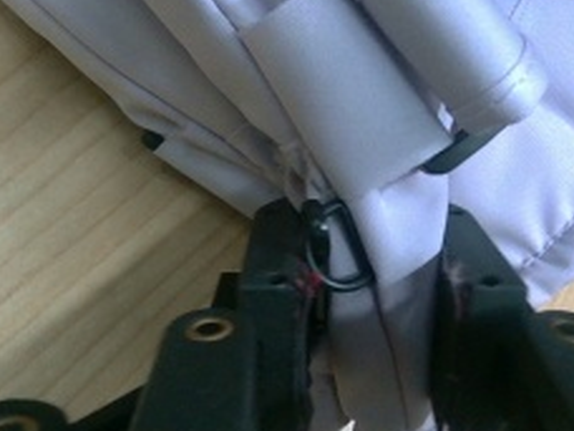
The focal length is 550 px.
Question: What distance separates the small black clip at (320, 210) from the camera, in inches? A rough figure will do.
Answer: 3 inches

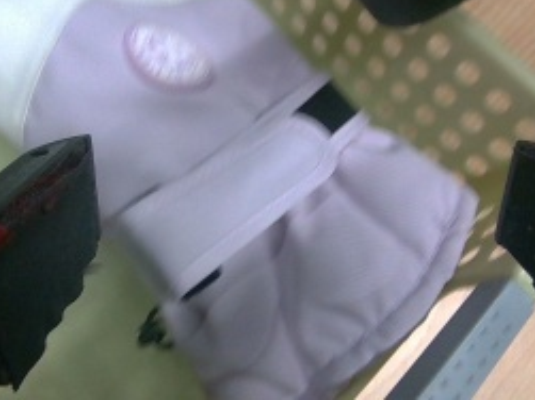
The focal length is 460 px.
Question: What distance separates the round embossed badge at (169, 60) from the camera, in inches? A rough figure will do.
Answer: 6 inches

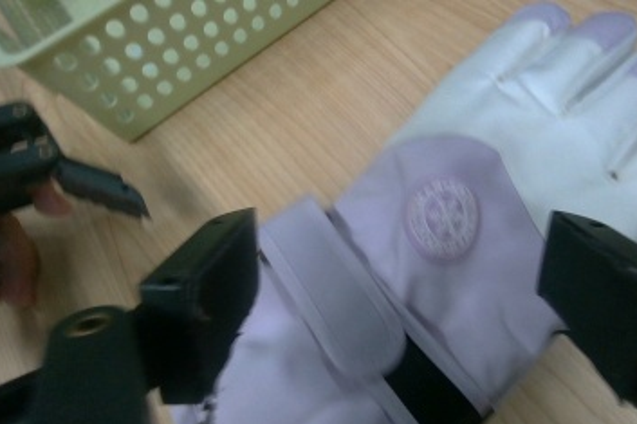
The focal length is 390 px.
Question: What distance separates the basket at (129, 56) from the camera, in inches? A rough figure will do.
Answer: 9 inches

